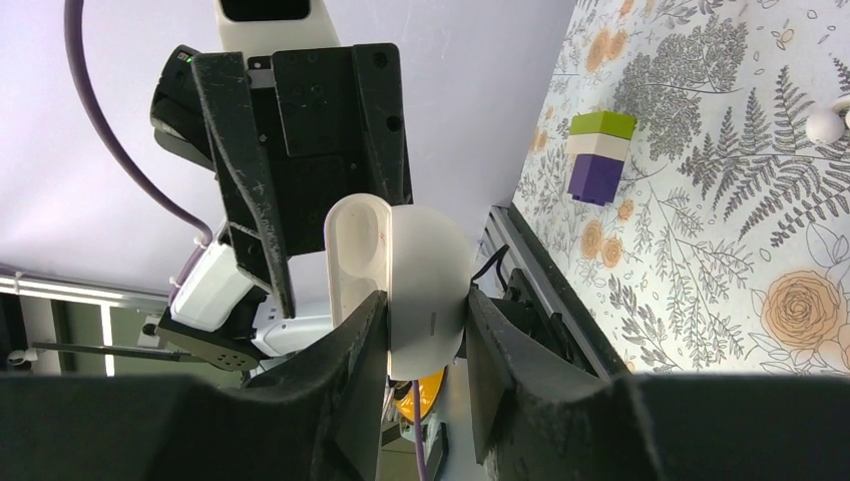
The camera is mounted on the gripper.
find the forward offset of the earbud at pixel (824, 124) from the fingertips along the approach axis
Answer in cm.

9.6

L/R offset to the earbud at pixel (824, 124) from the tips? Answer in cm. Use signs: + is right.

19.2

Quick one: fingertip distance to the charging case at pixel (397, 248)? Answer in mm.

32

